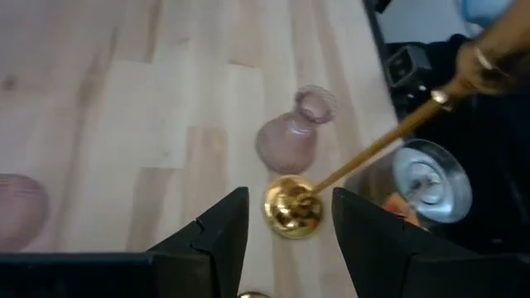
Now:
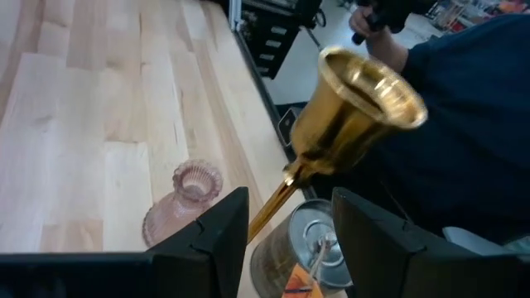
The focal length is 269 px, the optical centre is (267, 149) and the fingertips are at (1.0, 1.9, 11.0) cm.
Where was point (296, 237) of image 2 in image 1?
[399, 169]
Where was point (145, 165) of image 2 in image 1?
[259, 88]
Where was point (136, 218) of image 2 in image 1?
[251, 132]
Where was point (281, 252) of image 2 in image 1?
[380, 180]
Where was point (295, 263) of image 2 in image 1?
[394, 192]
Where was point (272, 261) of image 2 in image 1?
[369, 187]
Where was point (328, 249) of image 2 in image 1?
[427, 188]
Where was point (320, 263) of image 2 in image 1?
[419, 197]
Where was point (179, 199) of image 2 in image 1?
[295, 118]
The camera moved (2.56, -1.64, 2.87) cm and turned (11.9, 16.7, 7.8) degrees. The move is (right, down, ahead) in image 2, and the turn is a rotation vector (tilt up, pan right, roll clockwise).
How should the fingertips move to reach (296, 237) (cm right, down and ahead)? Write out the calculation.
In image 1: (399, 169)
Lens distortion: small
Corrected for the turn = (399, 169) rotated by (-11.9, -16.7, -7.8) degrees = (319, 210)
Disparity in y = 210 - 237 = -27 px
Pixels from centre = 210 - 149 = 61 px
Depth = (focal length * move down - pixels from centre * move ahead) / disparity = (269 * (-1.64) - 61 * 2.87) / (-27) = (-441.16 - 175.07) / (-27) = -616.23 / (-27) = 22.8 cm
Right of the camera = (x - centre x) * depth / focal length = (296 - 267) * 22.8 / 269 = 2.5 cm
Down from the camera = (y - centre y) * depth / focal length = (237 - 149) * 22.8 / 269 = 7.5 cm
From the fingertips = (right, down, depth) - fingertips = (2.5, 7.5, 22.8) - (1.0, 1.9, 11.0) = (1.5, 5.6, 11.8) cm
If I closed now, would that point be between the fingertips? no
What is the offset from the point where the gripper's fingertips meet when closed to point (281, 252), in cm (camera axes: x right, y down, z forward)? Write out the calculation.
In image 1: (380, 180)
Lens distortion: small
Corrected for the turn = (380, 180) rotated by (-11.9, -16.7, -7.8) degrees = (305, 224)
Disparity in y = 224 - 252 = -28 px
Pixels from centre = 224 - 149 = 75 px
Depth = (focal length * move down - pixels from centre * move ahead) / disparity = (269 * (-1.64) - 75 * 2.87) / (-28) = (-441.16 - 215.25) / (-28) = -656.41 / (-28) = 23.4 cm
Right of the camera = (x - centre x) * depth / focal length = (281 - 267) * 23.4 / 269 = 1.2 cm
Down from the camera = (y - centre y) * depth / focal length = (252 - 149) * 23.4 / 269 = 9.0 cm
From the fingertips = (right, down, depth) - fingertips = (1.2, 9.0, 23.4) - (1.0, 1.9, 11.0) = (0.2, 7.1, 12.4) cm
If I closed now, would that point be between the fingertips? no
